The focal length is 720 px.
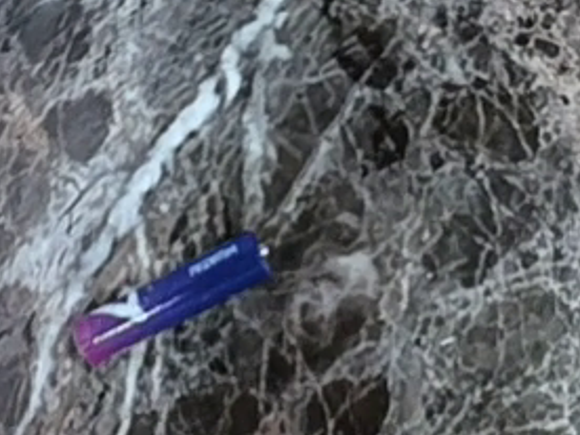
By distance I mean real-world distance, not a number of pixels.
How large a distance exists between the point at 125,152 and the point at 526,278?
89mm

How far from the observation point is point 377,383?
0.14 meters

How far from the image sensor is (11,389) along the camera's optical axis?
153 mm

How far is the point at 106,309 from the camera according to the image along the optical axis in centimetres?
14.5

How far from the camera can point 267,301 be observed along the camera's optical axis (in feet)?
0.48

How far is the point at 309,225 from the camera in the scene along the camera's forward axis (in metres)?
0.15

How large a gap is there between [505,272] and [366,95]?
0.152ft

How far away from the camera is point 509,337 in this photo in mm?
140

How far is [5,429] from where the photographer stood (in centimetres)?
15.2

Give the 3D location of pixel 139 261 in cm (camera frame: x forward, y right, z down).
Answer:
(15.2, -3.2, 1.0)

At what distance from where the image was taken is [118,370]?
150 mm

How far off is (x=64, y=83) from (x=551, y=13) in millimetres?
111

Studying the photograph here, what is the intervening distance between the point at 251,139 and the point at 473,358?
6.4cm

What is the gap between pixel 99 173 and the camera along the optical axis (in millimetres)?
155

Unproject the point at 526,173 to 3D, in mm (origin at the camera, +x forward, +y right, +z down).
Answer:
(143, 48, -8)

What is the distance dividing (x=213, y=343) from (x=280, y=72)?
0.06 meters

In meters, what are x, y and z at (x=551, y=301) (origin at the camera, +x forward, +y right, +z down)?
(0.139, 0.052, 0.018)

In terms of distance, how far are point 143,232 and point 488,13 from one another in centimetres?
8.8
